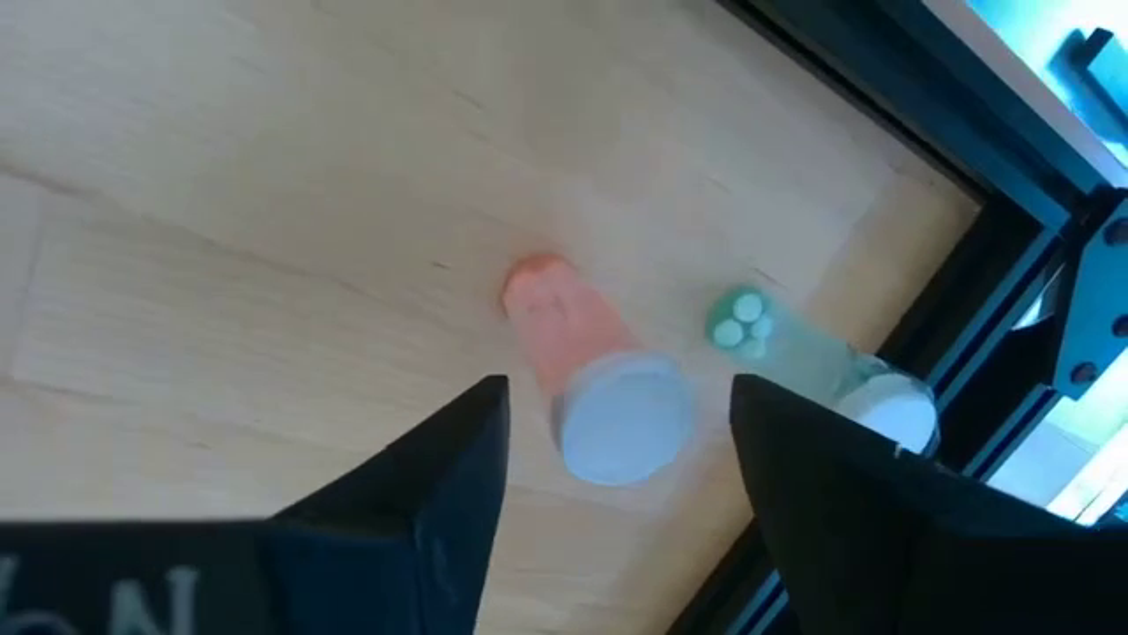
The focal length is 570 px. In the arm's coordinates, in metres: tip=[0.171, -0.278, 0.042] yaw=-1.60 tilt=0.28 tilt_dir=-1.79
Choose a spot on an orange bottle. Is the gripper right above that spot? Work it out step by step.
Orange bottle: at (591, 360)
Going straight down, the gripper lands at: (617, 408)
Gap right in the image ≈ -0.006 m
Gap up in the image ≈ 0.012 m
Image right, in the arm's axes = (cos(yaw), sin(yaw)) = (cos(-1.60), sin(-1.60)) = (-0.029, -1.000)
Image up, in the arm's axes = (-sin(yaw), cos(yaw)) = (1.000, -0.029)
Move = gap right × image right + gap up × image up = -0.006 × (-0.029, -1.000) + 0.012 × (1.000, -0.029) = (0.012, 0.006) m
New position = tip + move = (0.171, -0.278) + (0.012, 0.006) = (0.183, -0.272) m
Length of the move = √(0.012² + 0.006²) = 0.013 m
Lined up (within 0.02 m)? 0.013 < 0.02, so yes
